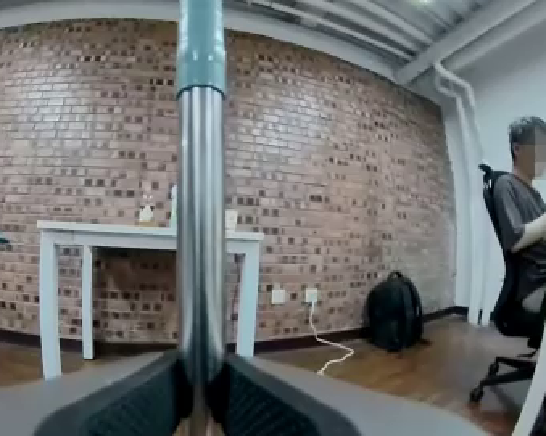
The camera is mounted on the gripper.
Out of point <321, 158> and point <369, 110>, closest to the camera is point <321, 158>.
Measured point to point, point <321, 158> and point <405, 372> are 4.9 ft apart.
The straight-line distance between point <369, 110> and point <15, 34> is 10.1 ft.
The Euclidean distance from point <108, 73> to point <368, 282> measures 8.0 ft.
The camera sees point <395, 189> at a depth of 7.1 ft.
